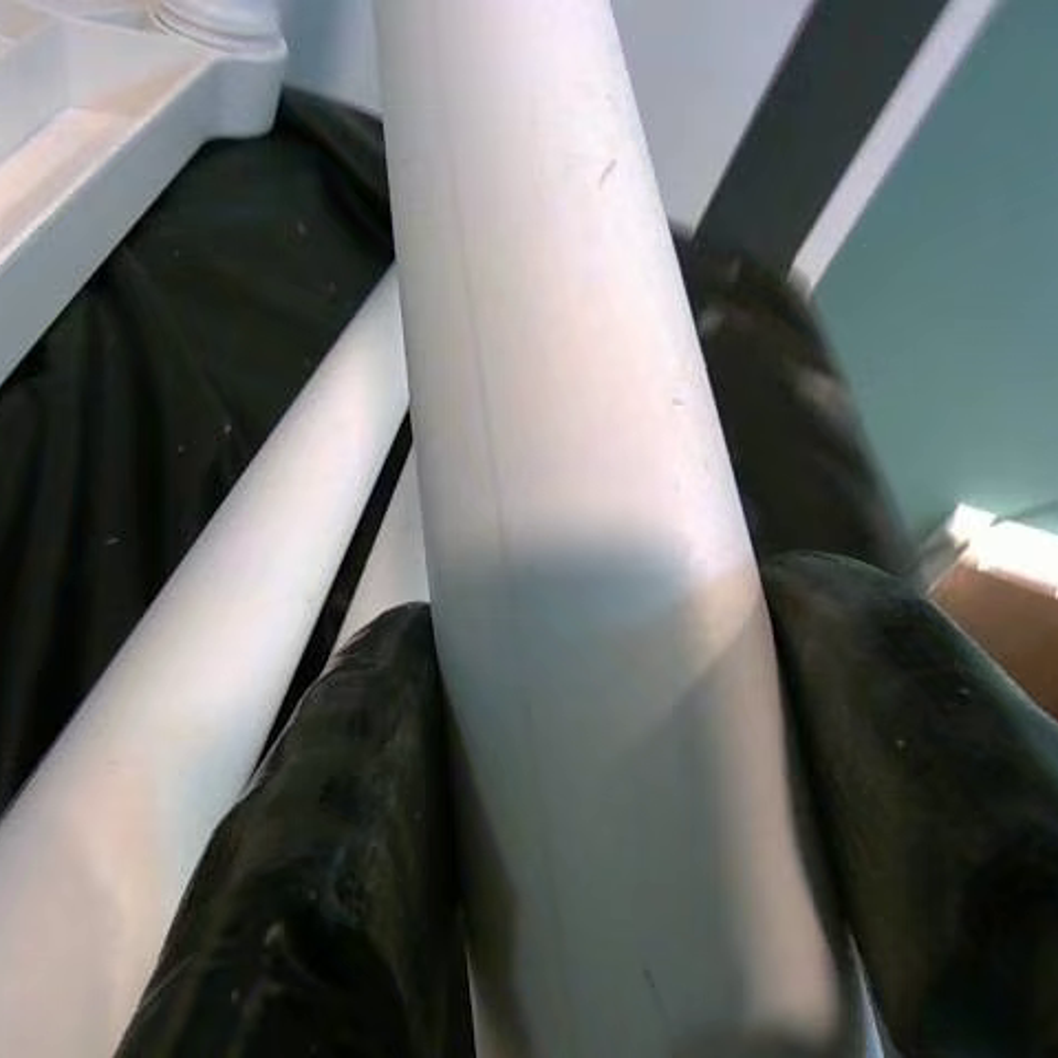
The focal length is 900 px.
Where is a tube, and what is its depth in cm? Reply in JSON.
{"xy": [646, 920], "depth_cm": 6.8}
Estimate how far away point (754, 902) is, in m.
0.067
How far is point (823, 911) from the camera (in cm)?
6.8
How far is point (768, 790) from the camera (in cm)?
7.1
